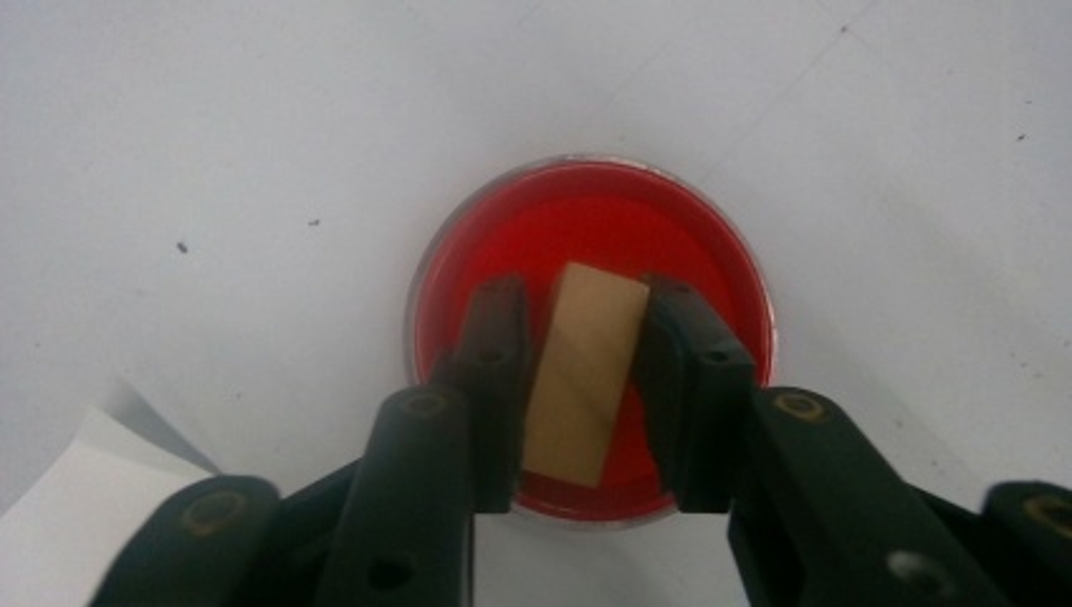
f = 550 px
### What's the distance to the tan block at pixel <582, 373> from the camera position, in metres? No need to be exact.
0.09 metres.

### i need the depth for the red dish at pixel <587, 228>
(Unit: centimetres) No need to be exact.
12 centimetres.

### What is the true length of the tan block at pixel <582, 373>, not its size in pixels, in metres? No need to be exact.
0.04 metres.

